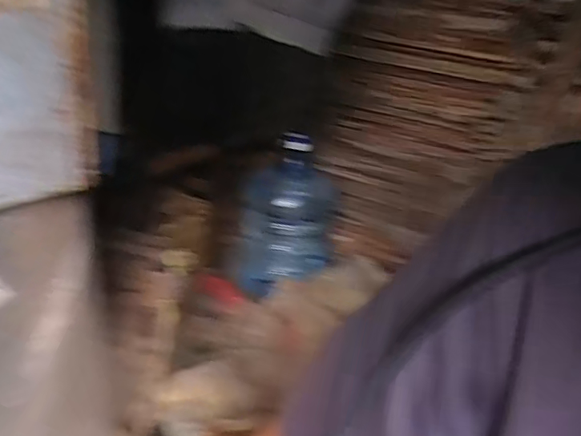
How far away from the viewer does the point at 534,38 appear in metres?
1.347

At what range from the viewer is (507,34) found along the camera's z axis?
49.00 inches

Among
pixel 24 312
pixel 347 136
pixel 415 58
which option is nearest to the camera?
pixel 24 312

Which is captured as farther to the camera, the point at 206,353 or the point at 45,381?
the point at 206,353

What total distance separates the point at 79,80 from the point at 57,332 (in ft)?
1.069

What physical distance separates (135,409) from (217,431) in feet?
0.467

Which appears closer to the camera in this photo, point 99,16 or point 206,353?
point 99,16

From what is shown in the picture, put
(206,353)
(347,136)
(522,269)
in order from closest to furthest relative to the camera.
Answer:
(522,269) < (206,353) < (347,136)

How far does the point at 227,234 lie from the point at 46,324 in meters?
0.962

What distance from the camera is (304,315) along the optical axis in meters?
1.230

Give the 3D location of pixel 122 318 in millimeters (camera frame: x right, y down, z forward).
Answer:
(-286, 171, 840)

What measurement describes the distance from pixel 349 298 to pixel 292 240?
23.6cm

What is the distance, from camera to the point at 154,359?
0.824 metres

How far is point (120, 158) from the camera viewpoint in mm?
1344

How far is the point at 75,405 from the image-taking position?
708 millimetres

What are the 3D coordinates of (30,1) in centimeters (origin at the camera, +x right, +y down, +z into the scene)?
(-22.8, -19.1, 43.5)

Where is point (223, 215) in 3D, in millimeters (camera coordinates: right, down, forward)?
(-204, -6, 1522)

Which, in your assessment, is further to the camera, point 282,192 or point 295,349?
point 282,192

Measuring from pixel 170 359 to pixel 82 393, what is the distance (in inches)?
5.93

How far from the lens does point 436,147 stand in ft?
4.486

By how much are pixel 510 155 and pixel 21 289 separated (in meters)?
1.291

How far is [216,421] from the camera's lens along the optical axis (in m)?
0.864

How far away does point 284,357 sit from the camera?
118.4 cm
